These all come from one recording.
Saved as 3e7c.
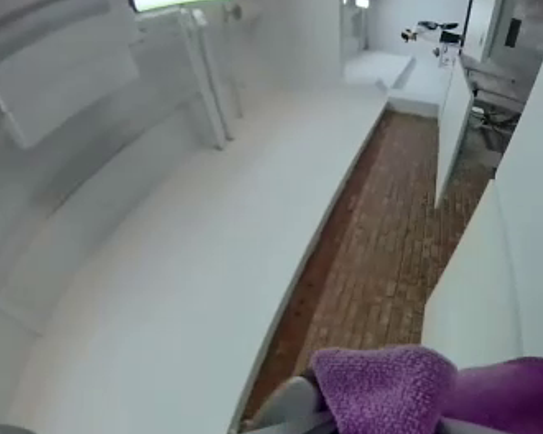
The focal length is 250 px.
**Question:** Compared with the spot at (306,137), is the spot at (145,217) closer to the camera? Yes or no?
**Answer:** Yes.

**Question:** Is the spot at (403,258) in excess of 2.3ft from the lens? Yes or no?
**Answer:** Yes.

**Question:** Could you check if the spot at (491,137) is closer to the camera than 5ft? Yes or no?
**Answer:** No.

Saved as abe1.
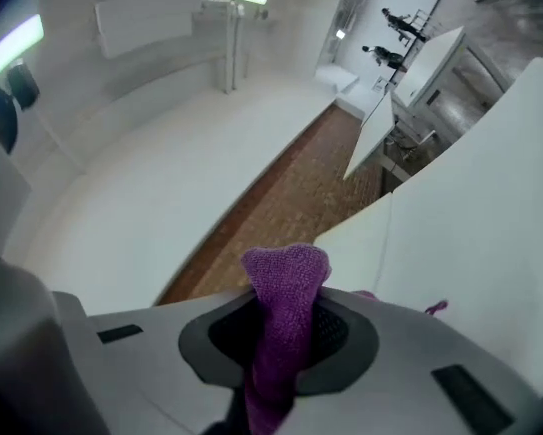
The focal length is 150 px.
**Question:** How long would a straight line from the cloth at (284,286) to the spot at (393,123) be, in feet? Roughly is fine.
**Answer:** 4ft.

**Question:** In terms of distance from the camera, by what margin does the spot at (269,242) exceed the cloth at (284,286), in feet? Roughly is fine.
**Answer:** 4ft.

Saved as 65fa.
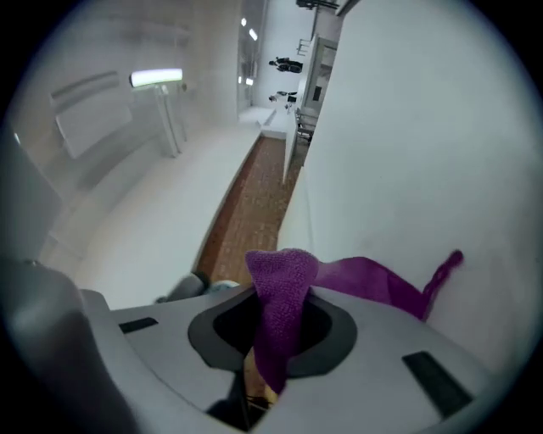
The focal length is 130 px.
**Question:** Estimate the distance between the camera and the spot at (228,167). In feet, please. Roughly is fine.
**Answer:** 6ft.

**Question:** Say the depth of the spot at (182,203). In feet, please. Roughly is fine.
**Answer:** 4ft.

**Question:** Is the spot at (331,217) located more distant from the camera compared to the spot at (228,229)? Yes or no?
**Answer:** No.

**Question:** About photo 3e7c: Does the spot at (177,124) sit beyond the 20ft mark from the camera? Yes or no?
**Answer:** No.

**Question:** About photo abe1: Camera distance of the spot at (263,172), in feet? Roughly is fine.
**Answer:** 5ft.

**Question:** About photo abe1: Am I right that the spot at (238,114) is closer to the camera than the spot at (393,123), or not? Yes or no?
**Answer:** No.

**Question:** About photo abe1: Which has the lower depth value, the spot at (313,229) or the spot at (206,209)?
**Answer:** The spot at (206,209).

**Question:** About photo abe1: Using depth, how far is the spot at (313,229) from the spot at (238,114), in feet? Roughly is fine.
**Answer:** 5ft.

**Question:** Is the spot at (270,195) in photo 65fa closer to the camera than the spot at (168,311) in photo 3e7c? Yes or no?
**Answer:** No.

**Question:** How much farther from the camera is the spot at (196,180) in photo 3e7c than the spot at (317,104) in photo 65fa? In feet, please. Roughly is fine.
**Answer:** 5ft.

